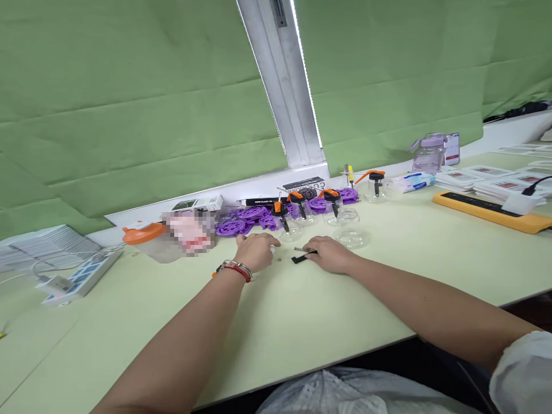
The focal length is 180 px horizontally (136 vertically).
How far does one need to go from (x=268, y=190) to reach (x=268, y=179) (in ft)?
0.19

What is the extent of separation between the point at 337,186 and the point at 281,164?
244 mm

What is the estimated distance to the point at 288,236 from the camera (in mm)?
525

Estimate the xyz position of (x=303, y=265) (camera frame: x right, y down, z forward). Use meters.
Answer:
(0.062, 0.173, 0.401)

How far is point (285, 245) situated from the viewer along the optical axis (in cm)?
47.8

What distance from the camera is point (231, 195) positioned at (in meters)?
0.70

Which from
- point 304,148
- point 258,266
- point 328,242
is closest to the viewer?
point 258,266

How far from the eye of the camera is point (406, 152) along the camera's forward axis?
678 millimetres

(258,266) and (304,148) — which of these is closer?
(258,266)

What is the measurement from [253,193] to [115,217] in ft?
1.62

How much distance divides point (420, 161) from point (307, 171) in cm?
42.7

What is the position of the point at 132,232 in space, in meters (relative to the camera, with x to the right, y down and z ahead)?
(-0.353, 0.082, 0.499)

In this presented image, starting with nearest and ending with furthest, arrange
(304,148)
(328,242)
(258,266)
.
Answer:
1. (258,266)
2. (328,242)
3. (304,148)

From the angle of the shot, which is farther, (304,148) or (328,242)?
(304,148)

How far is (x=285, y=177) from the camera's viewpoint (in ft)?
2.31

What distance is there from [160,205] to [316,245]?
56.8 centimetres

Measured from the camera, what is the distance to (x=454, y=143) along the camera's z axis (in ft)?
2.10

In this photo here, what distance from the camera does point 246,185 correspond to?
69.3 centimetres

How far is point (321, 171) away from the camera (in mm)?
703

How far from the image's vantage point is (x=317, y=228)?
0.52 m

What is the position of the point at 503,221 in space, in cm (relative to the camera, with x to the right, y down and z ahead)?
(48.4, 4.0, 33.9)

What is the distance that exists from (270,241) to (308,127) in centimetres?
56.8
